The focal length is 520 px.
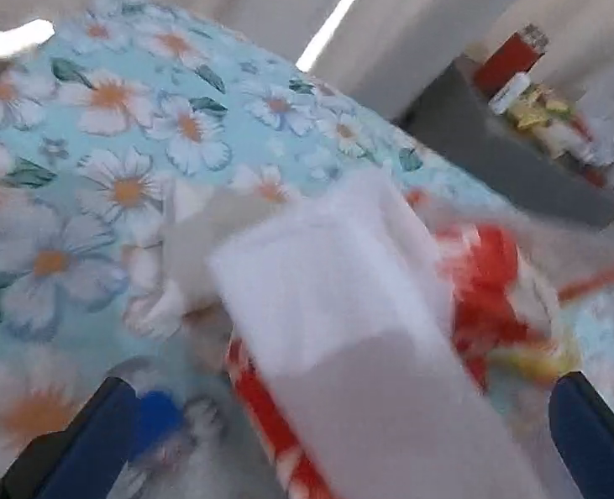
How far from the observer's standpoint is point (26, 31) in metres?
1.06

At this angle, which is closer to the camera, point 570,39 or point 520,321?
point 520,321

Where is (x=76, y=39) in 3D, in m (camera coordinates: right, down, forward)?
(-0.177, -0.157, 0.341)

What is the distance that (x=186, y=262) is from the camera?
27.3 cm

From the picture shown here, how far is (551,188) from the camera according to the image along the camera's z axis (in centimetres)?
109.7

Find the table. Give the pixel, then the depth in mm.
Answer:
[23,243], 225 mm

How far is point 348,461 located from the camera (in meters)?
0.17

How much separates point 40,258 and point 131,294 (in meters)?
0.05

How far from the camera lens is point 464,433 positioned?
0.544 ft

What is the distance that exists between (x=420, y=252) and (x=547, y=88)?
1359 mm

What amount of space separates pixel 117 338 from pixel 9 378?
55 mm

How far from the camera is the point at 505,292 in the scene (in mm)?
198

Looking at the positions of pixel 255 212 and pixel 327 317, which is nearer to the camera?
pixel 327 317

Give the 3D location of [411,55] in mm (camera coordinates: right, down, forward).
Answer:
(238, -454, 1125)

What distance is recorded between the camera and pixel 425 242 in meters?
0.19

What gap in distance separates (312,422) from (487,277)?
3.49 inches

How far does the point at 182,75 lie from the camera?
0.38m

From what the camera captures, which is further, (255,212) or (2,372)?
(255,212)
